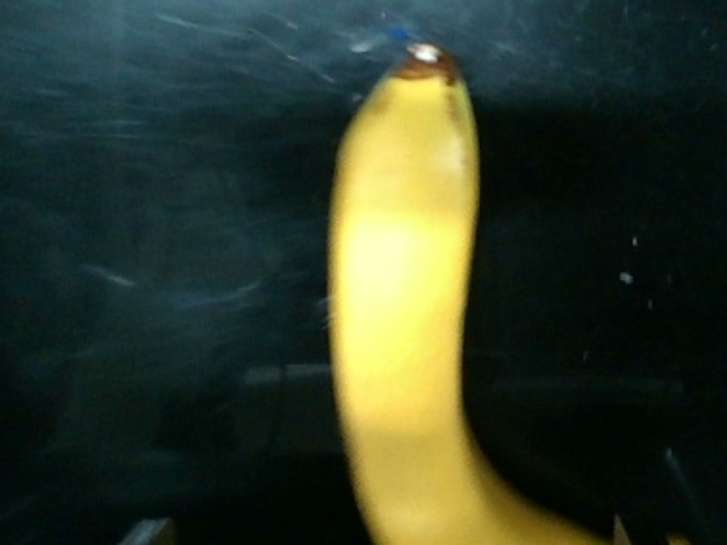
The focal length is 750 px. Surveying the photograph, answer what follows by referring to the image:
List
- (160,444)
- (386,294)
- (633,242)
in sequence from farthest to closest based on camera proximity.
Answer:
1. (160,444)
2. (633,242)
3. (386,294)

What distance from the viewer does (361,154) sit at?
0.595 feet

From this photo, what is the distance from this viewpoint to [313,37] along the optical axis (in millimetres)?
198

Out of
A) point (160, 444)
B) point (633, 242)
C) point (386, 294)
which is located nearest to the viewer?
point (386, 294)

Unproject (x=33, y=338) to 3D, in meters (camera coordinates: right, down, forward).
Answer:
(-0.098, 0.020, 0.234)

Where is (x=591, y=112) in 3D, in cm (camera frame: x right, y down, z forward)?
(6.3, -4.4, 20.0)

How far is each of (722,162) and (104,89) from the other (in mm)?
172

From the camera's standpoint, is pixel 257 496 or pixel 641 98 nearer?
pixel 641 98

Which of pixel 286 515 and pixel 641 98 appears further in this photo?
pixel 286 515

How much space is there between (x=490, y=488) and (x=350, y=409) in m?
0.052

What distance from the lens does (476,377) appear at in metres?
0.231

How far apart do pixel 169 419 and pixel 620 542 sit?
0.493 feet

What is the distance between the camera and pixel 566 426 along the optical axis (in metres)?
0.236

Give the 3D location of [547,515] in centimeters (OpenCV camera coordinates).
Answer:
(6.1, 8.1, 24.4)

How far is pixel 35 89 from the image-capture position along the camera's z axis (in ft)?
0.679

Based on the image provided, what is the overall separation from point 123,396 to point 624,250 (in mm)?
159

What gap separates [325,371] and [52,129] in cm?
10.3

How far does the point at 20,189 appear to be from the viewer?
217mm

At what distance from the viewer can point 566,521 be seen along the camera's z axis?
249 millimetres

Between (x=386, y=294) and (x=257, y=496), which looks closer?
(x=386, y=294)

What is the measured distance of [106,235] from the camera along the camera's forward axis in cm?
22.1

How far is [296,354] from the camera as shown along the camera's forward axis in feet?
0.759

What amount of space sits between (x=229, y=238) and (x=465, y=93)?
3.11 inches
